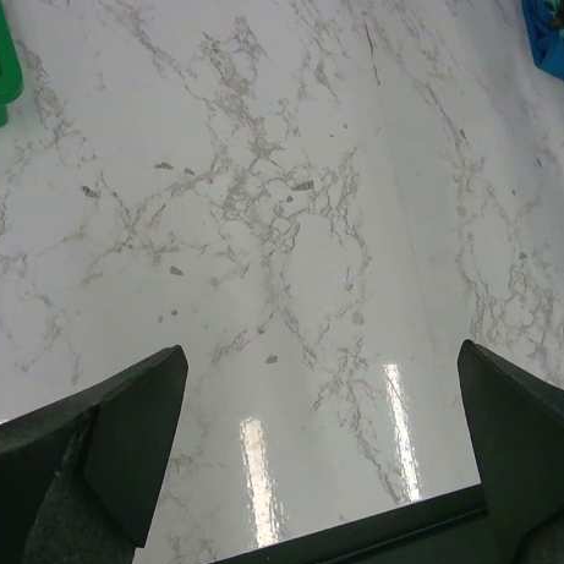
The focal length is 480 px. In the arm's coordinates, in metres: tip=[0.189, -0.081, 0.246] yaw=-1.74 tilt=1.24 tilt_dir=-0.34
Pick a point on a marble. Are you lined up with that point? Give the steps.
Marble: pixel (306, 192)
Where the gripper would land if lowered vertically: (184, 413)
Gap right in the picture ≈ 0.094 m
Gap up in the picture ≈ 0.206 m
Picture right, in the arm's axes = (cos(yaw), sin(yaw)) = (cos(-1.74), sin(-1.74)) = (-0.168, -0.986)
Picture up, in the arm's axes = (-sin(yaw), cos(yaw)) = (0.986, -0.168)
Move = gap right × picture right + gap up × picture up = 0.094 × (-0.168, -0.986) + 0.206 × (0.986, -0.168) = (0.187, -0.127) m
Goal = tip + move = (0.189, -0.081) + (0.187, -0.127) = (0.376, -0.208) m
Distance to move = √(0.187² + (-0.127)²) = 0.226 m
Lined up (within 0.02 m)? 0.226 ≥ 0.02, so no
